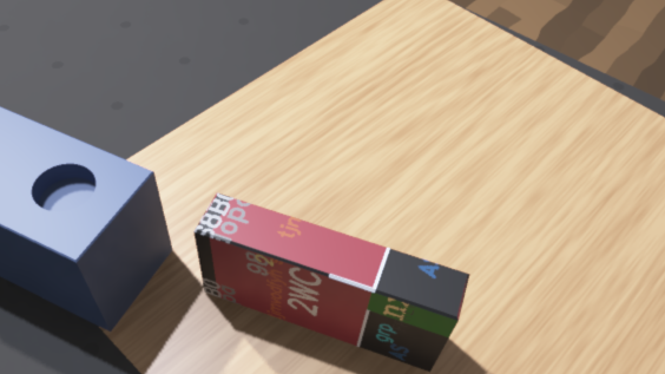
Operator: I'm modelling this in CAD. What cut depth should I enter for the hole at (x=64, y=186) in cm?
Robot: 0.7
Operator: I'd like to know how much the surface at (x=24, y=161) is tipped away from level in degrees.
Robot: 0
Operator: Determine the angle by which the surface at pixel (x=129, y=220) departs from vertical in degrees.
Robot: 0
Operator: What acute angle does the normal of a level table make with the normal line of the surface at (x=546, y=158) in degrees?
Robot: 0
